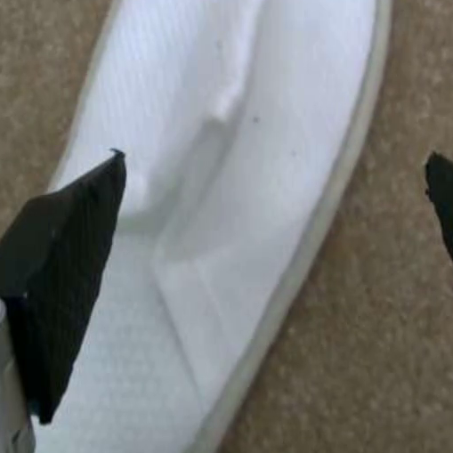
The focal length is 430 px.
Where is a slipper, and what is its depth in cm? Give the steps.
Position in the image: (265, 70)
Opposite edges: (69, 136), (330, 222)
Apparent size = √((330 - 69)² + (222 - 136)²) = 275 px
Actual size ≈ 10.6 cm
Distance = focal length · actual size / apparent size = 430 · 10.6 / 275 = 16.6 cm
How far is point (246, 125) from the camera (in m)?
0.15
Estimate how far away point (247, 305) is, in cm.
14.8
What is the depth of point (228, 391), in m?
0.14
